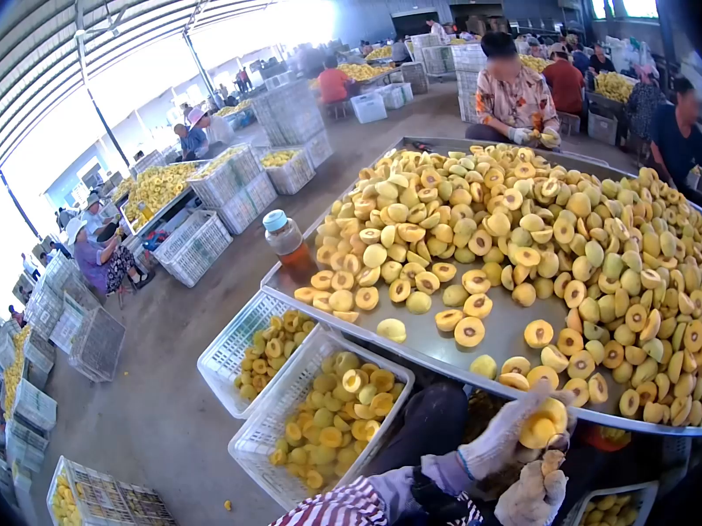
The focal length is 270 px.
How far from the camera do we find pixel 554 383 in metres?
0.39

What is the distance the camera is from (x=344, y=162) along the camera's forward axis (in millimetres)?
2377

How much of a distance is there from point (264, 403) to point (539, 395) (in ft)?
2.44

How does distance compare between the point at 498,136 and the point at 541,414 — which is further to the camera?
the point at 498,136

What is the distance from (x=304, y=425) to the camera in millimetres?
772

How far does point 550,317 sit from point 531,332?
163 mm

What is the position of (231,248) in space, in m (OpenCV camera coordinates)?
(-0.914, -0.107, 1.930)

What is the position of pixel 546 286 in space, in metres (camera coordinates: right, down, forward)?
(0.513, 0.063, 0.572)

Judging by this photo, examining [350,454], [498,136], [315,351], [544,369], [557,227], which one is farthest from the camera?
[498,136]

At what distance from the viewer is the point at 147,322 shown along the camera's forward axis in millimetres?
1575

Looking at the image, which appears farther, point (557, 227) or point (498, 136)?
point (498, 136)

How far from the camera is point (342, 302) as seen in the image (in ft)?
2.34

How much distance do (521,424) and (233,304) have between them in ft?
5.49

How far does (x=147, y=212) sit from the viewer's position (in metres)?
1.73

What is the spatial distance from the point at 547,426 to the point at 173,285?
2427 mm

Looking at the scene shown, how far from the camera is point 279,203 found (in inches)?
84.85

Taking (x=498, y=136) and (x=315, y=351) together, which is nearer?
(x=315, y=351)

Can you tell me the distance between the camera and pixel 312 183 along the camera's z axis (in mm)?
2400

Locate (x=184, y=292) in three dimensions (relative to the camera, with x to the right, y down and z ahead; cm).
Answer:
(-131.0, 23.6, 183.2)

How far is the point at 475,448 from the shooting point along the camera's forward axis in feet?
0.83

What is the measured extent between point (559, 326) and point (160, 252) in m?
2.39

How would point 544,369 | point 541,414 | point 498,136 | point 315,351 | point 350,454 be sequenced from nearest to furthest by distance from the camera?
point 541,414, point 544,369, point 350,454, point 315,351, point 498,136

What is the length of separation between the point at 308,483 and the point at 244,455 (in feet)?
0.74
